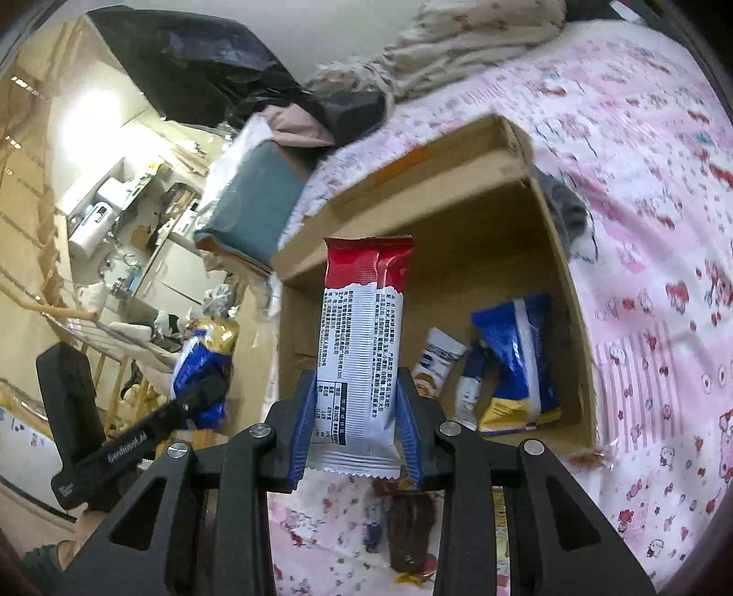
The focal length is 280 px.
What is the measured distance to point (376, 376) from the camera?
107 mm

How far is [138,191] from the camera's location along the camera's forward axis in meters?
2.179

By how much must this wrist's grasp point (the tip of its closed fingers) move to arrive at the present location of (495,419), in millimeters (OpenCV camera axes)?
(117, 59, 73)

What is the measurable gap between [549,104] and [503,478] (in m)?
0.559

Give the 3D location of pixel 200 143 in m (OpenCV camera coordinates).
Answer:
(-1.833, -1.923, 2.581)

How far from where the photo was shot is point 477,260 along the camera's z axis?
0.898 feet

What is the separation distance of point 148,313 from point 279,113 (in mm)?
2161

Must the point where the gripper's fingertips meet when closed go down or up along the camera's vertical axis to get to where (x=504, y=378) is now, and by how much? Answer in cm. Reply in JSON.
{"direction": "down", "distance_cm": 2.7}

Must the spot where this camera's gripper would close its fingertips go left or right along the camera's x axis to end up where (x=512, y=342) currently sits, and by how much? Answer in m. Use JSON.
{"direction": "right", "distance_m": 0.127}

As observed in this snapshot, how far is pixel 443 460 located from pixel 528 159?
0.645 feet

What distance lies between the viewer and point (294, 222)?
28.66 inches

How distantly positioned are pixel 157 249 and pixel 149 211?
0.774 m

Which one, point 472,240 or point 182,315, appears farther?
point 182,315

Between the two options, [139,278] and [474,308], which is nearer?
[474,308]

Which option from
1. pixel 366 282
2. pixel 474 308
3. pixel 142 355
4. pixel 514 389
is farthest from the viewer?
pixel 142 355

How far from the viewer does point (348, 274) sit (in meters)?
0.118

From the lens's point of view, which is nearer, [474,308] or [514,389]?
[514,389]

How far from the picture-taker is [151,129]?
2.121 meters

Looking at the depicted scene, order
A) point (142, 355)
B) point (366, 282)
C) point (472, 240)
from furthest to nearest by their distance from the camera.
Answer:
point (142, 355)
point (472, 240)
point (366, 282)

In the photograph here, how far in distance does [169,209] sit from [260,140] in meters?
2.409

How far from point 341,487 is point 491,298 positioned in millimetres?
277

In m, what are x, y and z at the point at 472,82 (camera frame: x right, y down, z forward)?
(0.313, -0.594, 0.529)

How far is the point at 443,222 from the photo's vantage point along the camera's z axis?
215 millimetres

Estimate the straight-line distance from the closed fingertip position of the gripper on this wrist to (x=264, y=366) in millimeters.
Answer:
1469

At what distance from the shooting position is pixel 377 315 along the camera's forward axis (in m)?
0.111

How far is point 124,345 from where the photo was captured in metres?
1.118

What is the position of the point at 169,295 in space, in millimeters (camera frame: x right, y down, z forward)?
(-1708, -95, 2190)
